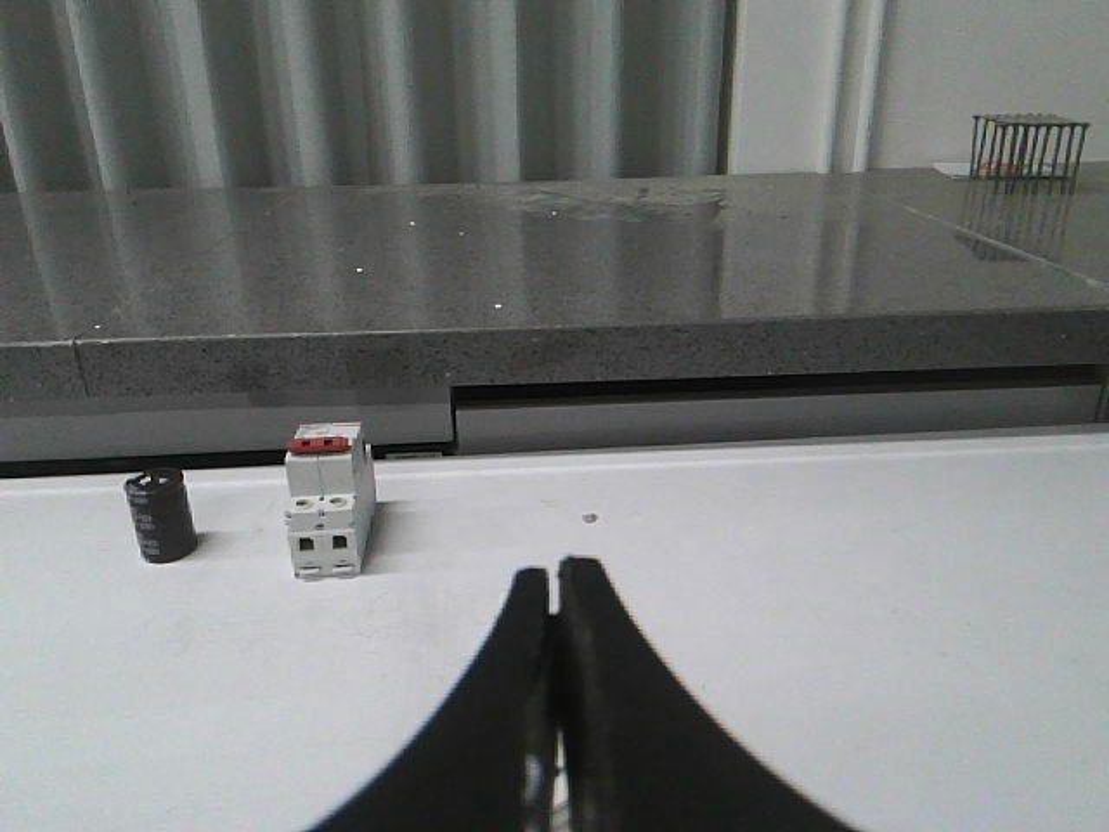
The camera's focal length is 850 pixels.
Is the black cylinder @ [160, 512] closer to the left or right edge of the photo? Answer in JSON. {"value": "left"}
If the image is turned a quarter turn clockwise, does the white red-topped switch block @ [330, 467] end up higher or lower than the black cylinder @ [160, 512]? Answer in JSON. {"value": "lower"}
